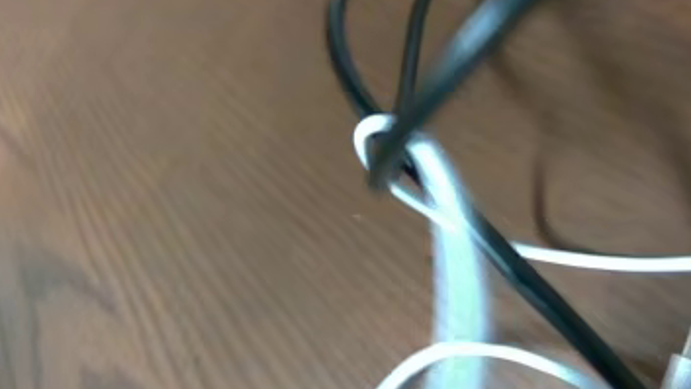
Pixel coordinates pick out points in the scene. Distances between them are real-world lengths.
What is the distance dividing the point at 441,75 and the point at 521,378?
3.73 inches

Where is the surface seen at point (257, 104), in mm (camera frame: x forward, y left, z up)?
(253, 35, 35)

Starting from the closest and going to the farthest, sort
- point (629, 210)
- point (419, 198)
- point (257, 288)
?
point (629, 210) → point (419, 198) → point (257, 288)

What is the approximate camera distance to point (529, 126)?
0.571 ft

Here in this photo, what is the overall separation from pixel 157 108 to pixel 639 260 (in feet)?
0.745

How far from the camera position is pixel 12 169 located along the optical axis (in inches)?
15.41

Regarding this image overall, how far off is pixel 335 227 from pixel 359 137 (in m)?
0.030

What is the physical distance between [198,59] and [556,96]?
0.574 ft

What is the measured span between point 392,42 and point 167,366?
0.472 ft

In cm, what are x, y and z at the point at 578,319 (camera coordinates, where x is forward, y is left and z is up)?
(14.6, -5.4, -2.9)

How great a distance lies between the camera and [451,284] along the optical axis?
172 mm

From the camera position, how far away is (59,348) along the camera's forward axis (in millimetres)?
289

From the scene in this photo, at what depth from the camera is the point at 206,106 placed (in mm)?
276

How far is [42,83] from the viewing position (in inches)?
15.91

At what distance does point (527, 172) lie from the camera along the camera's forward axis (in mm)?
170

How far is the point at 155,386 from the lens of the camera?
235 millimetres

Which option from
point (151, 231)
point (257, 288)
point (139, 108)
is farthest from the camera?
point (139, 108)

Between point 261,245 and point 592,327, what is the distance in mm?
118

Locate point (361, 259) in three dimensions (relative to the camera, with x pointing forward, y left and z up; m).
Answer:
(0.195, -0.005, -0.020)

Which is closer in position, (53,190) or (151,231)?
(151,231)

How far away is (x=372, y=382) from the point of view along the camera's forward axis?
17.7 centimetres

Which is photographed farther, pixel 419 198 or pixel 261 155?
pixel 261 155

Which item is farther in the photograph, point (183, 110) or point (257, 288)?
point (183, 110)
